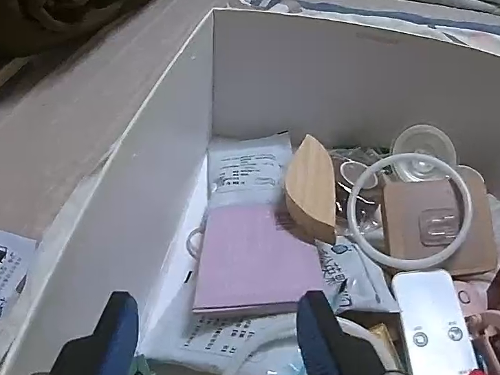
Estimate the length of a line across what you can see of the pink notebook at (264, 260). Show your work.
Real span ≈ 6.4 cm
Opposite edges: (199, 260), (318, 260)
Span in pixels = 318 − 199 = 119 px
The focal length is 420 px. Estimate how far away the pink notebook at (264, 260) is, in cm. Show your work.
Depth = focal length × real span / span in pixels = 420 × 6.4 / 119 = 22.6 cm
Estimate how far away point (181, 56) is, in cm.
23.3
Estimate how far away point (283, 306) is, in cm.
19.2
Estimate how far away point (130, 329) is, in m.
0.111
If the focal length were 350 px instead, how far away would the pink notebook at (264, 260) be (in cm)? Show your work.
Depth = focal length × real span / span in pixels = 350 × 6.4 / 119 = 18.8 cm
